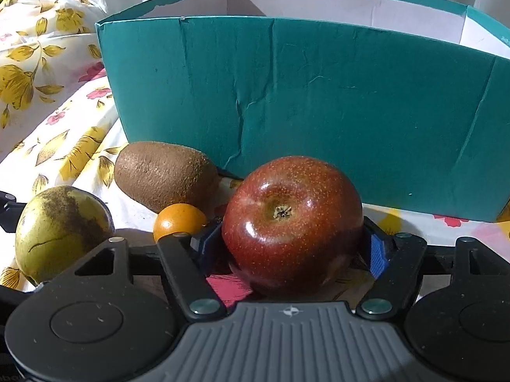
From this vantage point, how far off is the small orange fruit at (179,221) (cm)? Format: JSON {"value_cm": 12.7}
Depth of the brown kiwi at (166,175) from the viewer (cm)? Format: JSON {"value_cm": 15.3}
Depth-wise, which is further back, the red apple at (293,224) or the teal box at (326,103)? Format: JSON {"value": "teal box"}
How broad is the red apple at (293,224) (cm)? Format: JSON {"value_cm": 5.8}
